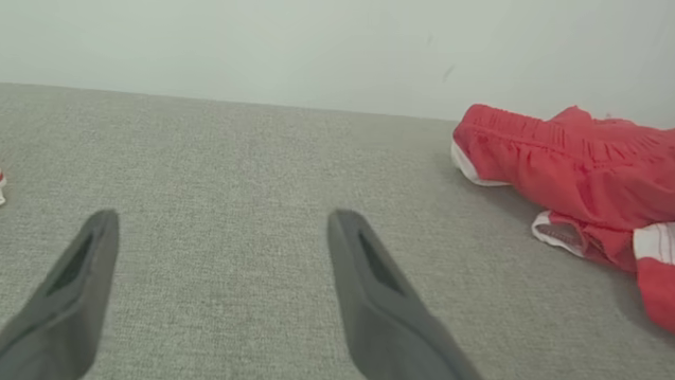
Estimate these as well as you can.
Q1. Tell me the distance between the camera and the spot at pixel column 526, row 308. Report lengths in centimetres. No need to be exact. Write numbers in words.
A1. twenty-eight centimetres

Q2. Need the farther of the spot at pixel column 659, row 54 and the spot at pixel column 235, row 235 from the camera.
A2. the spot at pixel column 659, row 54

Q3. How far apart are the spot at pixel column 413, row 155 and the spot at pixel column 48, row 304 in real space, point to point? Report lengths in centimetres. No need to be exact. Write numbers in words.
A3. thirty-five centimetres

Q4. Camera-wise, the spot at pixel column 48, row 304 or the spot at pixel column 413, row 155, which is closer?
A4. the spot at pixel column 48, row 304

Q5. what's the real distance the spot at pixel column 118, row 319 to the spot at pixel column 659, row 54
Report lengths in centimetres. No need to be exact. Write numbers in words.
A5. seventy-two centimetres

